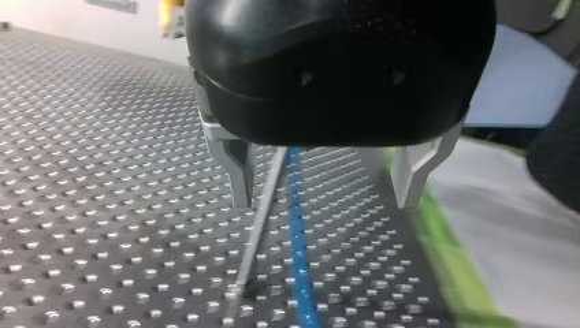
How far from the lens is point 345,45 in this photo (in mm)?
74

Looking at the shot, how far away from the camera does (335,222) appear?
35.7 centimetres

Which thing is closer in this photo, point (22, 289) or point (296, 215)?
point (22, 289)

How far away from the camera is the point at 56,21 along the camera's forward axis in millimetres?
975

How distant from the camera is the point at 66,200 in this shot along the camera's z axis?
0.949 feet

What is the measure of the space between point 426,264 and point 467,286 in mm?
34

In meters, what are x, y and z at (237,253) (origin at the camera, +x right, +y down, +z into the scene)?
(-0.040, 0.053, 0.290)

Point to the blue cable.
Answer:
(297, 272)

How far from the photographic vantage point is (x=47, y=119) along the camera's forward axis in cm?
38.0

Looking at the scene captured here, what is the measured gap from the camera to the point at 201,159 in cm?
39.2

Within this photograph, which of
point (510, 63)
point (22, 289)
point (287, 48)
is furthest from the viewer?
point (510, 63)

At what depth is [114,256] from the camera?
0.841 feet

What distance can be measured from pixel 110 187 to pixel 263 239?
0.122 m

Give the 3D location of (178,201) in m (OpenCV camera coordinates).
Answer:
(-0.090, 0.019, 0.323)

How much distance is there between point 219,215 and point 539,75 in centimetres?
81.1

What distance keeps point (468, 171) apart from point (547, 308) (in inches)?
10.67

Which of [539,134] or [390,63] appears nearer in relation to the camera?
[390,63]

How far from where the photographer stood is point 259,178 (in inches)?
15.28

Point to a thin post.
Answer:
(257, 233)
